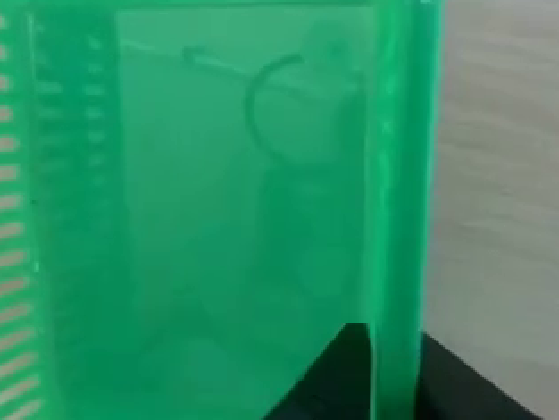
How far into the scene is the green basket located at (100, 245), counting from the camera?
Roughly 197 millimetres.
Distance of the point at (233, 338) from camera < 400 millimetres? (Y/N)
Y.
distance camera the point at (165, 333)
Roughly 198 millimetres.
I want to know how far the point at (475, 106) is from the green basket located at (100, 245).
Roughly 128 millimetres.
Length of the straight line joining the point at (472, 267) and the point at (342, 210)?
Roughly 46 millimetres.
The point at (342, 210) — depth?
Roughly 177 millimetres.
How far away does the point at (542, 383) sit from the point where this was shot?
Roughly 183 millimetres.
